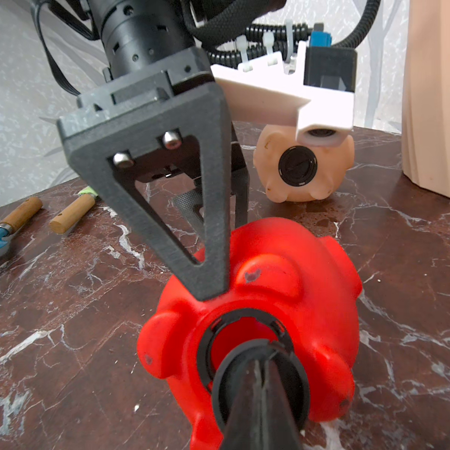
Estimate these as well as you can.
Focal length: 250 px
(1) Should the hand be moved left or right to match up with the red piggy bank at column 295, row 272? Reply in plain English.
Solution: Easy: right.
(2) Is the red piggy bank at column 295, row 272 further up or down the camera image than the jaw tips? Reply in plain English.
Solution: In the camera image, the red piggy bank at column 295, row 272 appears further up.
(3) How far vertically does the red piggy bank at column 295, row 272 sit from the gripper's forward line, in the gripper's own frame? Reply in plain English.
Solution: That's 0.9 inches up, gripper frame.
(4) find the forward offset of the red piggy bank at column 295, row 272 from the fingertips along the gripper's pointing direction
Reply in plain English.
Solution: About 1.0 inches along the axis.
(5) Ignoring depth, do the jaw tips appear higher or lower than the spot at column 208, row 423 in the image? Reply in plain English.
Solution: In the image, the jaw tips appear higher than the spot at column 208, row 423.
